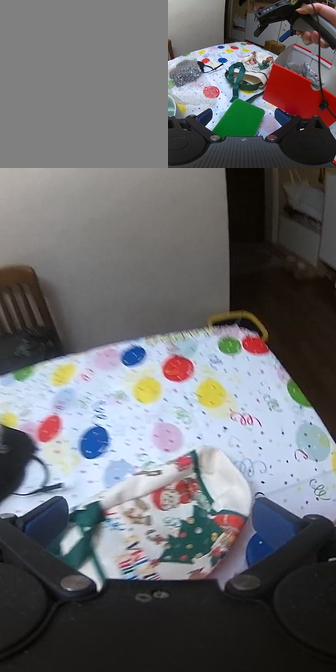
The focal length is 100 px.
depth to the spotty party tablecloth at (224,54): 40.5 centimetres
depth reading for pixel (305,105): 18.4 centimetres
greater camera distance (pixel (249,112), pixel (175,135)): pixel (249,112)
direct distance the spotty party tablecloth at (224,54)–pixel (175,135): 40.4 centimetres
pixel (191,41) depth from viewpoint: 85.8 centimetres
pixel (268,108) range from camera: 22.7 centimetres
